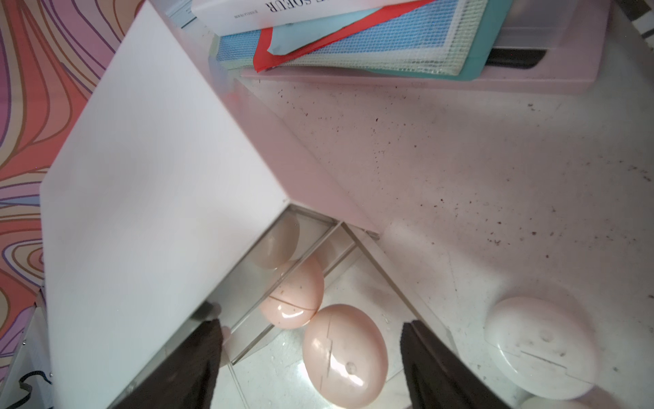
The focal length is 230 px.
Operator: The glossy beige-pink pebble-shaped case at (345, 354) — how much sideways and how much up or down to line up?
Robot: right: 1.5 cm / down: 3.2 cm
Operator: How far forward is the glossy beige-pink pebble-shaped case at (345, 354), measured from the fingertips along where the gripper points?
Robot: approximately 1.2 cm
